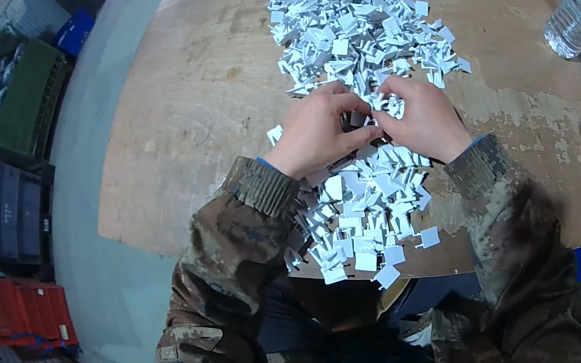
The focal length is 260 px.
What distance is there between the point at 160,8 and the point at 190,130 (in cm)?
48.5

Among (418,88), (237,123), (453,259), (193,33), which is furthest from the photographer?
(193,33)

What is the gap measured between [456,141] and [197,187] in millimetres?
380

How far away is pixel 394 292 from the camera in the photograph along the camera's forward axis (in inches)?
19.94

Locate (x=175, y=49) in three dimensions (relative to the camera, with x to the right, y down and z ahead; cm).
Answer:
(-27.6, -28.9, 49.3)

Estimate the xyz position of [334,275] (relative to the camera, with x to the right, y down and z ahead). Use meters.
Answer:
(0.054, 0.125, 0.320)

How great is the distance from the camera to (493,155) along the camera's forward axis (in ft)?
0.734

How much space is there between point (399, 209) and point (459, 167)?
0.100 meters

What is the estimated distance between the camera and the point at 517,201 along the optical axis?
19.9cm

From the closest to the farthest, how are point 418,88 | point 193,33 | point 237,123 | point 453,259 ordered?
point 418,88
point 453,259
point 237,123
point 193,33

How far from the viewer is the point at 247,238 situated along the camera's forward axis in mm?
298

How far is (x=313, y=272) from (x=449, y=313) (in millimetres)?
219

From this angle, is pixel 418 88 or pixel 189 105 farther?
pixel 189 105

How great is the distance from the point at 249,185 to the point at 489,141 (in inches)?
11.34

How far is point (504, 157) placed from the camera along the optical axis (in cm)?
22.8

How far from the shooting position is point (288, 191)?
28.8cm

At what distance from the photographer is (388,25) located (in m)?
0.318

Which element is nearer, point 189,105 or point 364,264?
point 364,264

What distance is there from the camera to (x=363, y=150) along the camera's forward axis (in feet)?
1.070

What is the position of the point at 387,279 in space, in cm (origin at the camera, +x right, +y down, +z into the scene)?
(12.0, 12.9, 29.9)

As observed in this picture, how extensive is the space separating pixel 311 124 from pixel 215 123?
20.2cm

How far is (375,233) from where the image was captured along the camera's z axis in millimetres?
311
